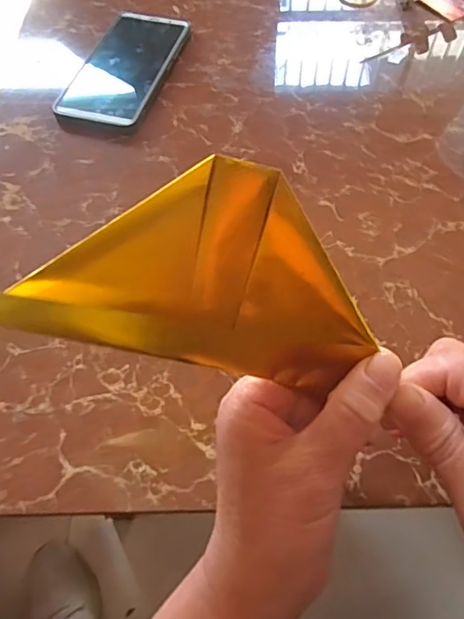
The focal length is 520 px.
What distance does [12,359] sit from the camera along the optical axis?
0.331 m

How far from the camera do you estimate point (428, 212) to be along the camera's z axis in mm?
380

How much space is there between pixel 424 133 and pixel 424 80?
6.9 cm

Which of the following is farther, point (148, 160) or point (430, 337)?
point (148, 160)

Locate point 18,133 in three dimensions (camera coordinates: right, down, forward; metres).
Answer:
(-0.181, -0.150, 0.422)

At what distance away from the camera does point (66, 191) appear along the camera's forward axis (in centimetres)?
39.4

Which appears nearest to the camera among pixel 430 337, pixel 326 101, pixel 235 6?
pixel 430 337

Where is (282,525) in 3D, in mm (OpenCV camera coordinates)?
(19, 82, 213)

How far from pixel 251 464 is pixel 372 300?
0.542 ft

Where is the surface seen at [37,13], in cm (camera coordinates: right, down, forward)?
(-20.1, -30.6, 49.9)

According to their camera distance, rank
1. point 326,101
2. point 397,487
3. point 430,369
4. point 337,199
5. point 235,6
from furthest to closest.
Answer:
point 235,6 > point 326,101 > point 337,199 > point 397,487 > point 430,369

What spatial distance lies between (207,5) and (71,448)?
1.458 feet

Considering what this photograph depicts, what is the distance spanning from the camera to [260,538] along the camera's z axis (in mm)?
216

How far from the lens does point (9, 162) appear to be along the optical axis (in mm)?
408

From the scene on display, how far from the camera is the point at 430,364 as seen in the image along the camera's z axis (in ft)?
0.753

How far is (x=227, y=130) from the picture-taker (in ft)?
1.378

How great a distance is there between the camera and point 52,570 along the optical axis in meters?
0.746

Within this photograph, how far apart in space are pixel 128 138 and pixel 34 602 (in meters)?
0.620

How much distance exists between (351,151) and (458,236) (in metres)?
0.108

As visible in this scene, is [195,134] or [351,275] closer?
[351,275]

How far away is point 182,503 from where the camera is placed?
0.963 ft

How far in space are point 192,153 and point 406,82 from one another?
0.685 feet

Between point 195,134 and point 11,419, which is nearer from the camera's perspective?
point 11,419
